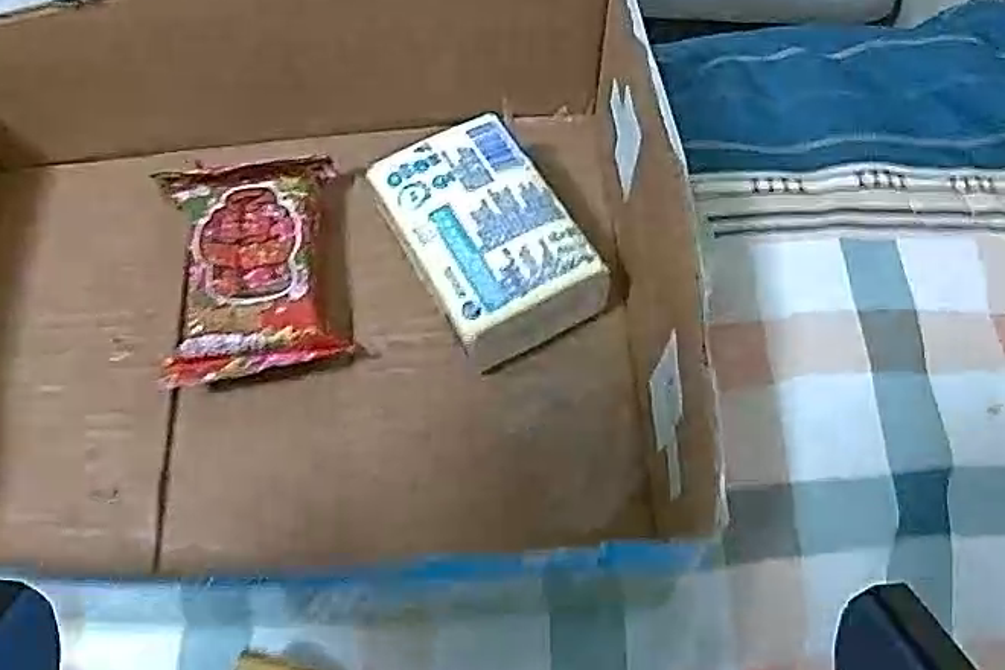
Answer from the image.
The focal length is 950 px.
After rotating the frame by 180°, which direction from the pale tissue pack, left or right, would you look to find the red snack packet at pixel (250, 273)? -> right
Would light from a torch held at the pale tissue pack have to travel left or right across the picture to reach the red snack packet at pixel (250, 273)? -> left
